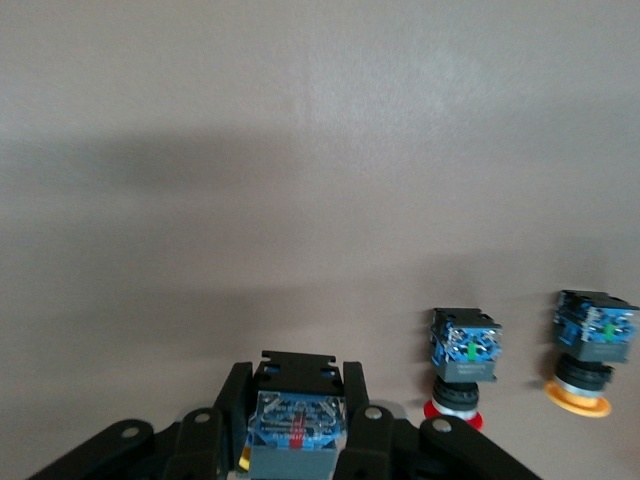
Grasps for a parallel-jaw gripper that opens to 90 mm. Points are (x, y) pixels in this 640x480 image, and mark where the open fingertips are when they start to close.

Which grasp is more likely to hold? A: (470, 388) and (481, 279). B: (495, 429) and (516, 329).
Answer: A

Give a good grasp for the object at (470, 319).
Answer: [[401, 310], [512, 348]]

